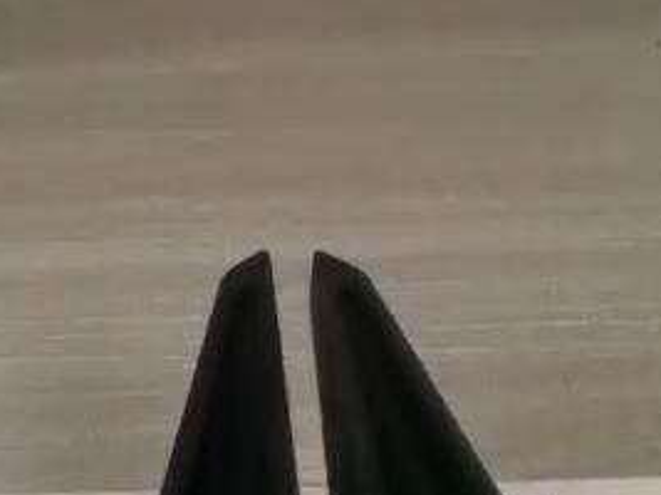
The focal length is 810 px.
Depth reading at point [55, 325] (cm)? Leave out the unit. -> 36.7
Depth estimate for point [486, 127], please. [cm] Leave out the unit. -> 45.7
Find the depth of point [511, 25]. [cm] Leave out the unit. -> 50.5
